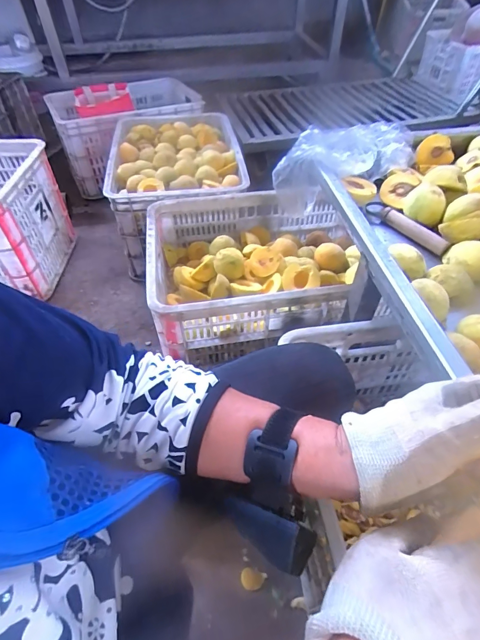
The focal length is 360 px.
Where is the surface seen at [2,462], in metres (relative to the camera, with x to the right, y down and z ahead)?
(-0.117, 0.070, 0.178)

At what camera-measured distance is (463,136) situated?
683mm

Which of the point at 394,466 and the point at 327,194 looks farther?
the point at 327,194

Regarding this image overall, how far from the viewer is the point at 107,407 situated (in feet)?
0.903

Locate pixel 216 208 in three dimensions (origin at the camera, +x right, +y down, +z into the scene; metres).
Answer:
(-0.057, -0.275, 0.891)

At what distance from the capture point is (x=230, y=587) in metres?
0.584

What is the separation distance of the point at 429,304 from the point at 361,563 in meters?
0.309

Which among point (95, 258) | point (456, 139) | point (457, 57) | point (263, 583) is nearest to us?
point (263, 583)

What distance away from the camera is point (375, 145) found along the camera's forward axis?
0.600 meters

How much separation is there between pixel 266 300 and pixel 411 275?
0.789ft

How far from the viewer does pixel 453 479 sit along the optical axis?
23.4 cm

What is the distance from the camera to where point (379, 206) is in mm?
585

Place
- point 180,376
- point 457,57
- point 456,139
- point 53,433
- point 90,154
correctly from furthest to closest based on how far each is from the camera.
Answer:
point 457,57 > point 90,154 > point 456,139 > point 180,376 > point 53,433

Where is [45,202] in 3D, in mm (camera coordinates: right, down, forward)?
(-579, -351, 1080)

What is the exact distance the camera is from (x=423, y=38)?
1.946m

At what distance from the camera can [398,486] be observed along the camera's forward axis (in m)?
0.213

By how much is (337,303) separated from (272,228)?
1.082 ft

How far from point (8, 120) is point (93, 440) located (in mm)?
1997

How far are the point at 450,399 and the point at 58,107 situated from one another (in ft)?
6.425

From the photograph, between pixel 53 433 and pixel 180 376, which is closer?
pixel 53 433

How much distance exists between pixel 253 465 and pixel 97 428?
0.392ft

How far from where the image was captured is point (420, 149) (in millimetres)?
651

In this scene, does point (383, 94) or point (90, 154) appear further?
point (383, 94)
